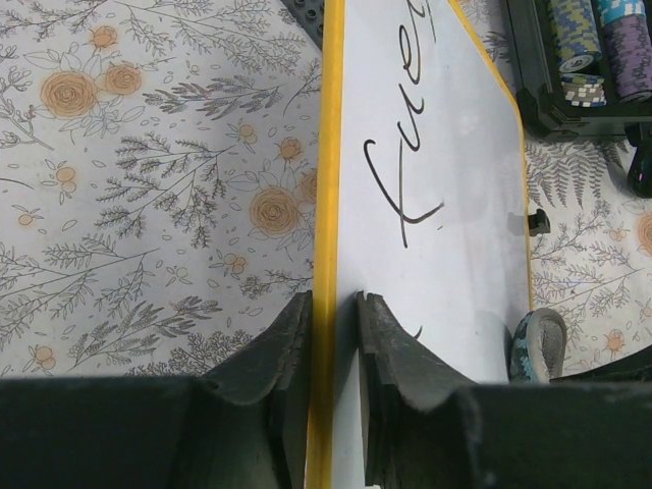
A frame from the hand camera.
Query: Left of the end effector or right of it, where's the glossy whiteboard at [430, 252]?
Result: right
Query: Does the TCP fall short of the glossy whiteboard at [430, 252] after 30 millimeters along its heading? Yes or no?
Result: Yes.
